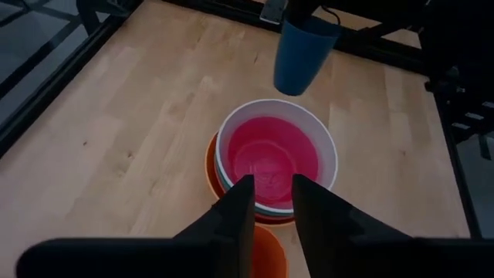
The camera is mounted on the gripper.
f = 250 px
(1) wondering how long the blue cup near (307, 42) is
Solution: 115 mm.
(2) I'm curious how wide the blue cup near (307, 42) is.
Solution: 66 mm.
(3) what depth is the blue cup near (307, 42) at
Solution: 321 mm.
